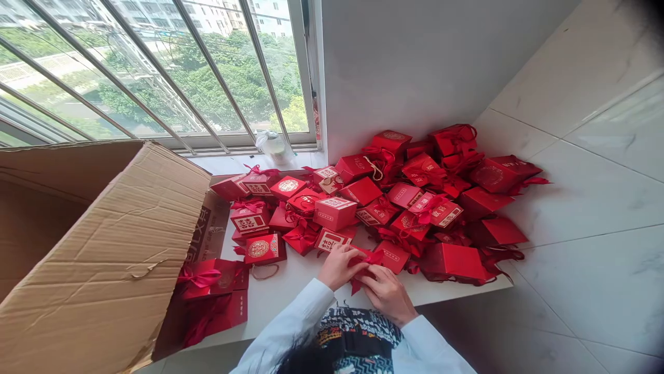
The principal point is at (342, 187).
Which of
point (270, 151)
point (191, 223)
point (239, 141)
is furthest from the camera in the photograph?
point (239, 141)

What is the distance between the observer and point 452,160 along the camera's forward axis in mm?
500

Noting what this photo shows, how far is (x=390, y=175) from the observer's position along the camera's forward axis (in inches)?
21.84

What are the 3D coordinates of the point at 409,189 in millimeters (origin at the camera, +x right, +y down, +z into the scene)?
(215, 9, 531)

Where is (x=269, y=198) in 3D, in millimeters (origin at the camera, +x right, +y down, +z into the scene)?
(-287, 58, 644)

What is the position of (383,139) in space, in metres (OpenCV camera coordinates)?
(0.120, -0.187, 0.486)

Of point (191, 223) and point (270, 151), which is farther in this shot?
point (270, 151)

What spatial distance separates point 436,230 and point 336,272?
1.388 feet

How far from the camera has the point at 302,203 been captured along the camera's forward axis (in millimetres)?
512

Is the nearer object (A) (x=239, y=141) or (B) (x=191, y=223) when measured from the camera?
(B) (x=191, y=223)

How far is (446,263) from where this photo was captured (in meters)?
0.407

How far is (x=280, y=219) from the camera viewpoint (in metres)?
0.563

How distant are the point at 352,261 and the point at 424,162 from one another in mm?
399

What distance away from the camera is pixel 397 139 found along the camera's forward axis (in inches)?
19.21

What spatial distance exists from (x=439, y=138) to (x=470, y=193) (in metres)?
0.231

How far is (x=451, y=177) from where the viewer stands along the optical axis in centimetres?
50.3

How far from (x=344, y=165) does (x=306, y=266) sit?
476 mm

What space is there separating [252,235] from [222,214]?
192 millimetres

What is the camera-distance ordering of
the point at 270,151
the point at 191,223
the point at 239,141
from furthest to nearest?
1. the point at 239,141
2. the point at 270,151
3. the point at 191,223

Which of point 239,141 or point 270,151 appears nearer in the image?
point 270,151

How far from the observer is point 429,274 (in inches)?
19.80

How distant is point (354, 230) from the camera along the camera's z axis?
521mm

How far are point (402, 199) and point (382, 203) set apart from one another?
0.071m
